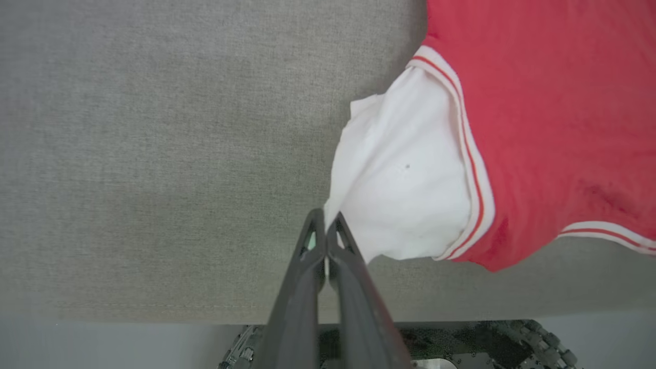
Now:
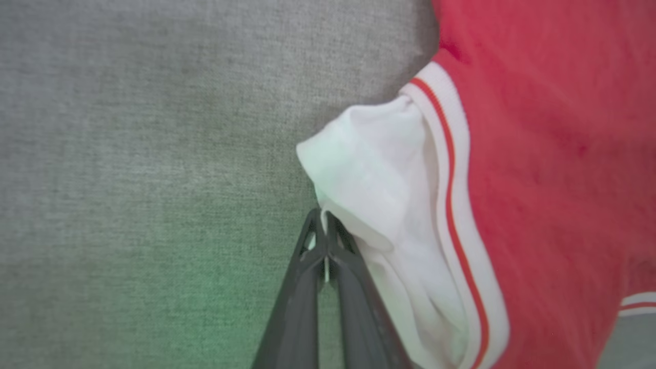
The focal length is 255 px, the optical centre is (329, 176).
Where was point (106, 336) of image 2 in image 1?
[236, 205]
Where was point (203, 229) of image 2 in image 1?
[292, 147]
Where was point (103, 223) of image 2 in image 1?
[240, 140]
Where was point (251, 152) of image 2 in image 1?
[320, 105]
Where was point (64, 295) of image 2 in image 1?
[216, 180]
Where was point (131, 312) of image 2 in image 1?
[251, 192]
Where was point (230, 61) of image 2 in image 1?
[309, 54]
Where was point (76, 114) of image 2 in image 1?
[228, 81]
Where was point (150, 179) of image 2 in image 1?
[266, 117]
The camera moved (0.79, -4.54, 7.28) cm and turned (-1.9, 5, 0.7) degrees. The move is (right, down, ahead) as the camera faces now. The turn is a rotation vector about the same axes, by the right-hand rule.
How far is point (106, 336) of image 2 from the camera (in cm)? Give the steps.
Match in image 1: (236, 205)
Lens distortion: too large to triangulate
Depth by eye ≈ 8.9 cm
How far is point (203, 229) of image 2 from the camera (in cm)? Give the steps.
Match in image 1: (292, 147)
Lens distortion: small
With the camera's turn undone = (292, 147) rotated by (1.9, -5, -0.7) degrees = (268, 138)
Shift in y = 138 − 229 = -91 px
Pixels from centre = 138 − 176 = -38 px
Depth = (focal length × move down − pixels from centre × move ahead) ÷ shift = (255 × (-4.54) − (-38) × 7.28) ÷ (-91) = (-1157.7 − (-276.64)) ÷ (-91) = -881.06 ÷ (-91) = 9.7 cm
